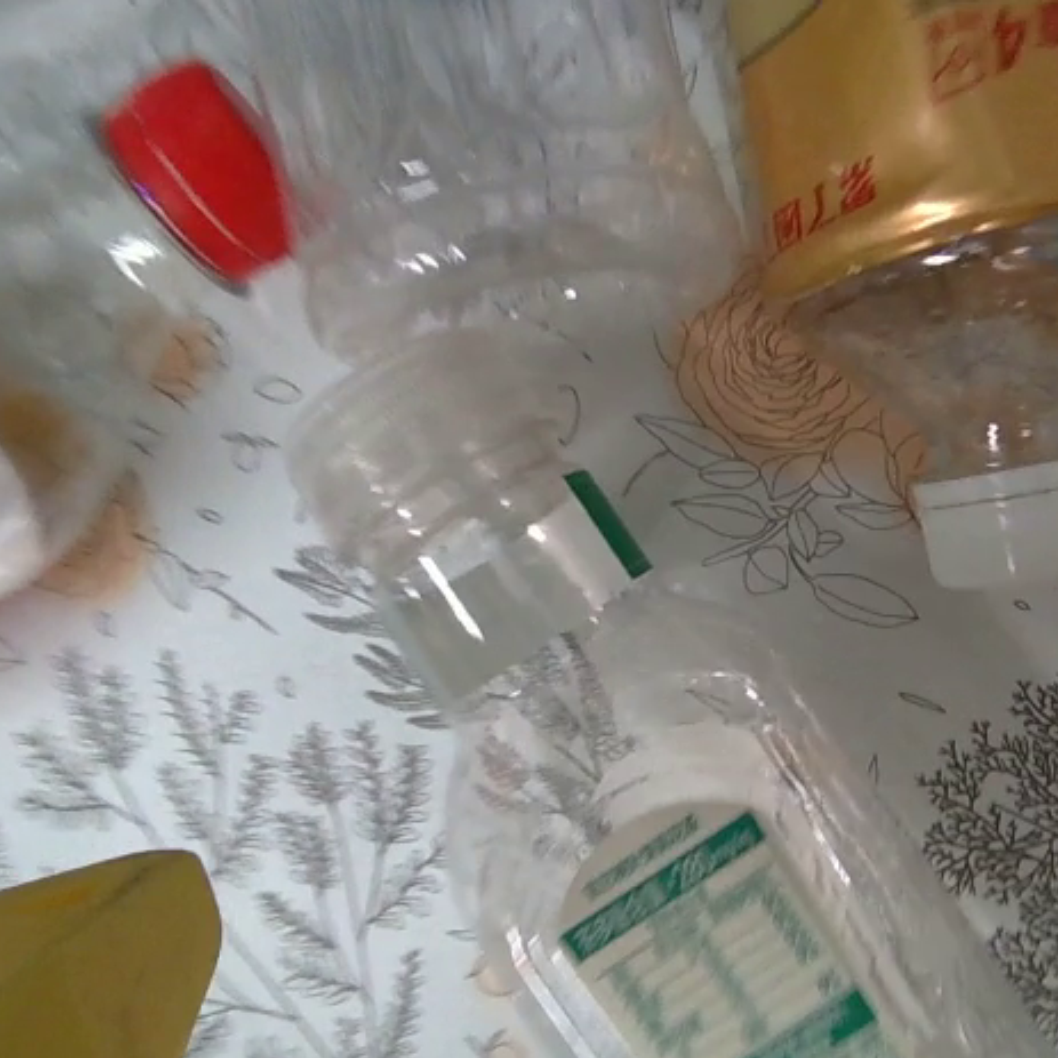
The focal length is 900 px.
In a photo editor, should I drag the gold-labelled bottle near (972, 206) right or left to bring it horizontally closer to the blurred red cap near (195, 149)? left
If someone pokes the left side of the blurred red cap near (195, 149) from the camera's perspective, does it slide farther or closer with respect to the uncapped bottle near (686, 917)? closer
Reading the image line by line, starting at the top like a page of text, which of the uncapped bottle near (686, 917) or the gold-labelled bottle near (972, 206) comes later? the uncapped bottle
A caption banner slides in from one edge of the photo. From which edge, bottom or top, must it come to cover the uncapped bottle near (686, 917) before the gold-labelled bottle near (972, 206)? bottom
Tapping the gold-labelled bottle near (972, 206) on its left edge sends it which way, toward the centre or away from the centre of the image? away from the centre
